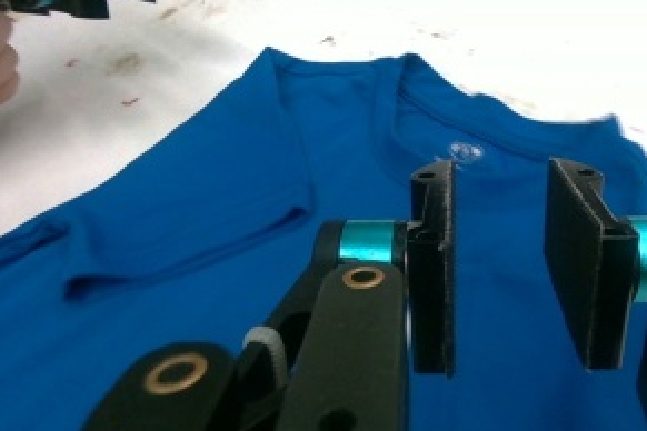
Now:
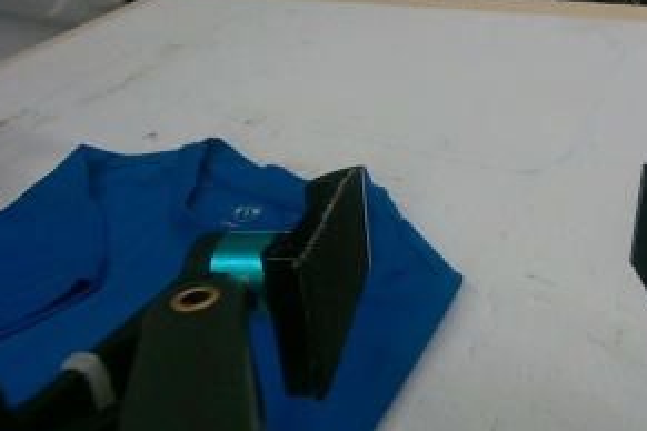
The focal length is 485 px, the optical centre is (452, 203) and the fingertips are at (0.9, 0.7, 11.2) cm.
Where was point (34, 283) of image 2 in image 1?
[246, 202]
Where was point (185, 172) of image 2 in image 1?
[383, 91]
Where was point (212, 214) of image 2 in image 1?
[423, 147]
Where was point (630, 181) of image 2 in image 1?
out of view
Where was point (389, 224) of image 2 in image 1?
out of view
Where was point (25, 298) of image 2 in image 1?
[241, 218]
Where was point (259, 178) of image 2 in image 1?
[468, 108]
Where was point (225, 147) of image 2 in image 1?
[423, 65]
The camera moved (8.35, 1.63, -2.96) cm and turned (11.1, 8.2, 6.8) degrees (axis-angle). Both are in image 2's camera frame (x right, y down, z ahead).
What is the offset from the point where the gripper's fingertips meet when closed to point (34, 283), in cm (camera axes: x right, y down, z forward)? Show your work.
In image 1: (246, 202)
Lens distortion: small
Corrected for the turn = (246, 202) rotated by (-11.1, -8.2, -6.8) degrees = (159, 332)
Parallax in x = 159 − 34 = 125 px
Pixels from centre = 159 − 452 = -293 px
Depth = (focal length × move right − pixels from centre × move ahead) / parallax = (485 × 8.35 − (-293) × (-2.96)) / 125 = (4049.75 − 867.28) / 125 = 3182.47 / 125 = 25.5 cm
Right of the camera ≈ -22.3 cm
Down from the camera ≈ 4.2 cm
Offset = (right, down, depth) − fingertips = (-22.3, 4.2, 25.5) − (0.9, 0.7, 11.2) = (-23.2, 3.5, 14.3) cm
If I closed now, would that point be between the fingertips? no
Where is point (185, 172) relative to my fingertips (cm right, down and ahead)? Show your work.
In image 1: (383, 91)
Lens distortion: small
Corrected for the turn = (383, 91) rotated by (-11.1, -8.2, -6.8) degrees = (305, 198)
Parallax in x = 305 − 185 = 120 px
Pixels from centre = 305 − 452 = -147 px
Depth = (focal length × move right − pixels from centre × move ahead) / parallax = (485 × 8.35 − (-147) × (-2.96)) / 120 = (4049.75 − 435.12) / 120 = 3614.63 / 120 = 30.1 cm
Right of the camera ≈ -16.7 cm
Down from the camera ≈ -2.0 cm
Offset = (right, down, depth) − fingertips = (-16.7, -2.0, 30.1) − (0.9, 0.7, 11.2) = (-17.6, -2.7, 18.9) cm
If I closed now, would that point be between the fingertips? no
